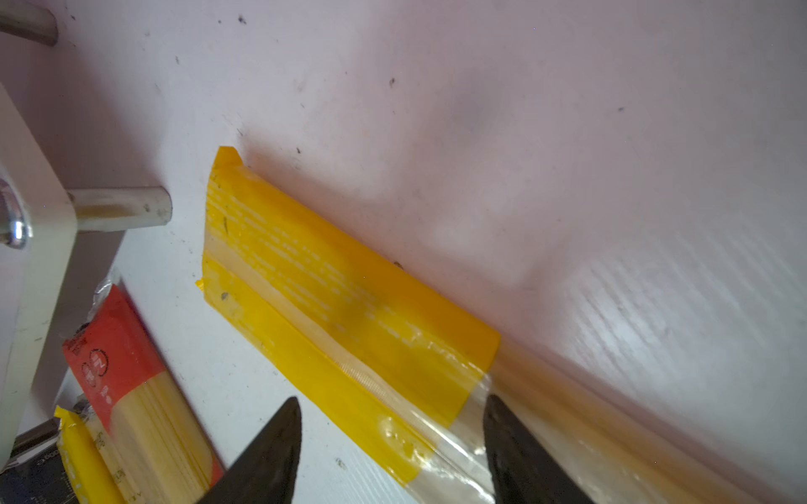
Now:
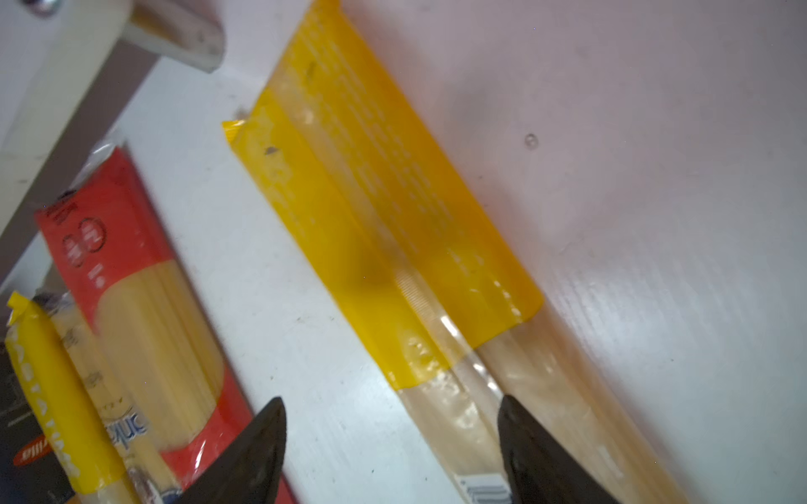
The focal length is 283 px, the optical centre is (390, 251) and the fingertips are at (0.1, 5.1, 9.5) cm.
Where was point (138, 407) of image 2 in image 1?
[150, 500]
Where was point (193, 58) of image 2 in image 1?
[148, 222]
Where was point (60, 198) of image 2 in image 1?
[78, 331]
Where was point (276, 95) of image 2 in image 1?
[211, 253]
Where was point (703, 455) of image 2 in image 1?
out of view
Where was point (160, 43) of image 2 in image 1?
[119, 223]
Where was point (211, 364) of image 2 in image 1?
[199, 460]
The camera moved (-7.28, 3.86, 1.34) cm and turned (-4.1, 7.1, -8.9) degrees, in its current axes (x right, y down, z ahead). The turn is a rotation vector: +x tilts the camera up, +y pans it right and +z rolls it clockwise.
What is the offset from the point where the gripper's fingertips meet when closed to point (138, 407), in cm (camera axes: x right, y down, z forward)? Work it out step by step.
Match in image 1: (150, 500)
Lens distortion: small
With the camera's turn undone = (150, 500) rotated by (4.1, -7.1, 8.9) degrees = (61, 451)
Disparity in x = 61 − 138 = -77 px
Pixels from centre = 61 − 390 = -329 px
Depth = (focal length × move right − pixels from centre × move ahead) ÷ disparity = (283 × (-7.28) − (-329) × 1.34) ÷ (-77) = (-2060.24 − (-440.86)) ÷ (-77) = -1619.38 ÷ (-77) = 21.0 cm
Right of the camera ≈ -18.7 cm
Down from the camera ≈ 10.8 cm
Offset = (right, down, depth) − fingertips = (-18.7, 10.8, 21.0) − (0.1, 5.1, 9.5) = (-18.8, 5.7, 11.5) cm
Between the fingers? no
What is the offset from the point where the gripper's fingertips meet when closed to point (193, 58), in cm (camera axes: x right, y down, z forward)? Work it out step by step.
Match in image 1: (148, 222)
Lens distortion: small
With the camera's turn undone = (148, 222) rotated by (4.1, -7.1, 8.9) degrees = (86, 151)
Disparity in x = 86 − 193 = -107 px
Pixels from centre = 86 − 390 = -304 px
Depth = (focal length × move right − pixels from centre × move ahead) ÷ disparity = (283 × (-7.28) − (-304) × 1.34) ÷ (-107) = (-2060.24 − (-407.36)) ÷ (-107) = -1652.88 ÷ (-107) = 15.4 cm
Right of the camera ≈ -10.7 cm
Down from the camera ≈ -9.8 cm
Offset = (right, down, depth) − fingertips = (-10.7, -9.8, 15.4) − (0.1, 5.1, 9.5) = (-10.8, -14.9, 5.9) cm
Between the fingers? no
